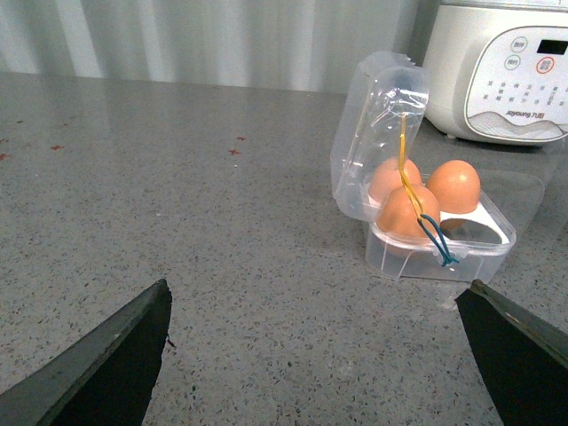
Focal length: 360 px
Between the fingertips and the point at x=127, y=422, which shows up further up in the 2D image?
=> The fingertips
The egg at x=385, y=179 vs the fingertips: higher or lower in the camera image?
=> Higher
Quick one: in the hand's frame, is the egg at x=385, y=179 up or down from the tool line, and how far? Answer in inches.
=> 1.3 inches down
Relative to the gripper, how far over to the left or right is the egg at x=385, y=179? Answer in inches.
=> 2.5 inches to the right
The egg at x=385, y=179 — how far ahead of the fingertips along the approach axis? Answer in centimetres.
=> About 15.5 centimetres
